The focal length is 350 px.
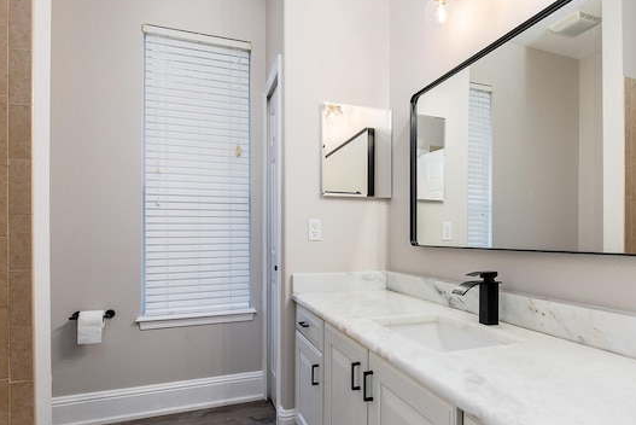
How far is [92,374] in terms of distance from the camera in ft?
7.51

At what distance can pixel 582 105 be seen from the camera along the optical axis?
1.04 meters

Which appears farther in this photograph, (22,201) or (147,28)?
(147,28)

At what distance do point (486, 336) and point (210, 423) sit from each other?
6.19ft

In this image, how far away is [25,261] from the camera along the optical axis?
133cm

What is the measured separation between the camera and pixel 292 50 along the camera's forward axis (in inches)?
81.5

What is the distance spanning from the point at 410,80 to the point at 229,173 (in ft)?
4.57

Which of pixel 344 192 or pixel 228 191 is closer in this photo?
pixel 344 192

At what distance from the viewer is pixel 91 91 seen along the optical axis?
239 centimetres

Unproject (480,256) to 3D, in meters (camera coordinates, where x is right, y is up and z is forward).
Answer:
(0.69, -0.19, 1.44)

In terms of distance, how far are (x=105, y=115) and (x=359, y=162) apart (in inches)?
65.2

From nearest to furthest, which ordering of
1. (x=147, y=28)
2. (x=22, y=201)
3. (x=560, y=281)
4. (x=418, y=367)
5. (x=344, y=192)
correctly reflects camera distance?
(x=418, y=367), (x=560, y=281), (x=22, y=201), (x=344, y=192), (x=147, y=28)

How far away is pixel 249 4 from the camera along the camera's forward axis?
2.70m

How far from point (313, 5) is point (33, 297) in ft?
6.44

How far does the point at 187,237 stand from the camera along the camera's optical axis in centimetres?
251

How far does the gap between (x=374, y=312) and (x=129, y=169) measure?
1.89m

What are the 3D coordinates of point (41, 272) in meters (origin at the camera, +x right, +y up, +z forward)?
(-1.07, -0.24, 1.45)

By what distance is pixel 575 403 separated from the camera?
2.00 ft

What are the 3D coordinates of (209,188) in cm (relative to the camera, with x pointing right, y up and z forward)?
(-76, 16, 258)

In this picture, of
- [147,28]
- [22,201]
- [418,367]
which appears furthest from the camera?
[147,28]

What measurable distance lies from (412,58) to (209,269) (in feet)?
6.23

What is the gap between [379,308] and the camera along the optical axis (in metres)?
1.54

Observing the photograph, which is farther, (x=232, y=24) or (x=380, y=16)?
(x=232, y=24)
